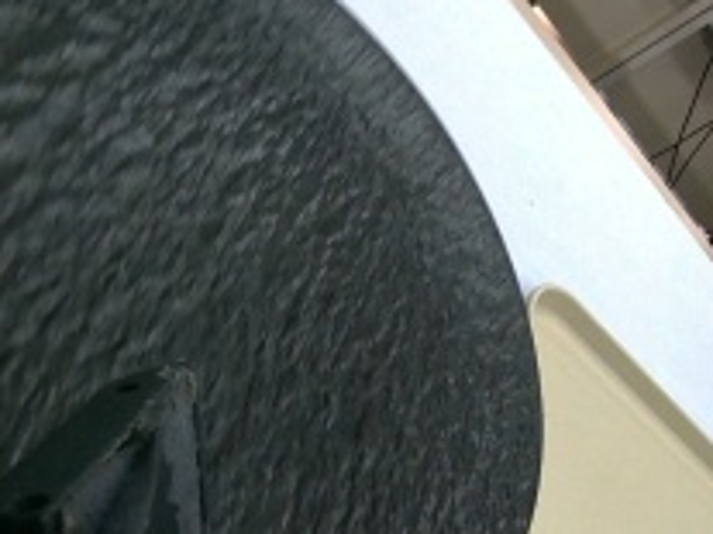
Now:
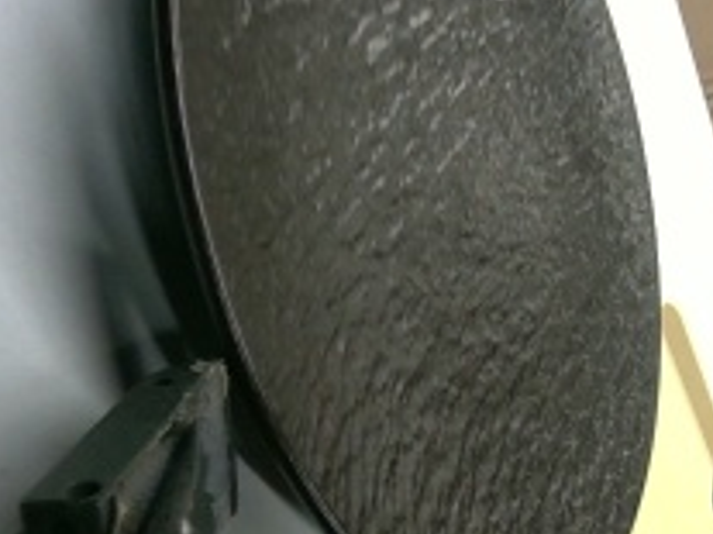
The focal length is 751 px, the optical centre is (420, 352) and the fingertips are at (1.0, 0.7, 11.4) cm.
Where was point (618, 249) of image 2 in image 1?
[461, 259]
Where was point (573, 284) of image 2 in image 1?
[417, 307]
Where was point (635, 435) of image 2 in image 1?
[520, 432]
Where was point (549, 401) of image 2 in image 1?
[409, 428]
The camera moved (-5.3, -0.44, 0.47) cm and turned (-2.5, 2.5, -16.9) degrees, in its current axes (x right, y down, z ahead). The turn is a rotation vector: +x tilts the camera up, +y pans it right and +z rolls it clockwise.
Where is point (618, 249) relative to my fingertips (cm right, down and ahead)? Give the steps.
Same point in image 1: (461, 259)
Lens distortion: small
With the camera's turn undone = (461, 259) rotated by (2.5, -2.5, 16.9) degrees = (459, 237)
Parallax in x = 459 - 618 = -159 px
Pixels from centre = 459 - 420 = 39 px
Depth = (focal length · move right - pixels from centre · move ahead) / parallax = (751 · (-5.3) - 39 · 0.47) / (-159) = (-3980.3 - 18.33) / (-159) = -3998.63 / (-159) = 25.1 cm
Right of the camera = (x - centre x) · depth / focal length = (618 - 420) · 25.1 / 751 = 6.6 cm
Down from the camera = (y - centre y) · depth / focal length = (249 - 352) · 25.1 / 751 = -3.4 cm
Offset = (right, down, depth) - fingertips = (6.6, -3.4, 25.1) - (1.0, 0.7, 11.4) = (5.6, -4.1, 13.7) cm
Between the fingers? no
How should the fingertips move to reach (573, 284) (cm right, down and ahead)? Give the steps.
Same point in image 1: (417, 307)
Lens distortion: small
With the camera's turn undone = (417, 307) rotated by (2.5, -2.5, 16.9) degrees = (403, 271)
Parallax in x = 403 - 573 = -170 px
Pixels from centre = 403 - 420 = -17 px
Depth = (focal length · move right - pixels from centre · move ahead) / parallax = (751 · (-5.3) - (-17) · 0.47) / (-170) = (-3980.3 - (-7.99)) / (-170) = -3972.31 / (-170) = 23.4 cm
Right of the camera = (x - centre x) · depth / focal length = (573 - 420) · 23.4 / 751 = 4.8 cm
Down from the camera = (y - centre y) · depth / focal length = (284 - 352) · 23.4 / 751 = -2.1 cm
Offset = (right, down, depth) - fingertips = (4.8, -2.1, 23.4) - (1.0, 0.7, 11.4) = (3.8, -2.8, 12.0) cm
Between the fingers? no
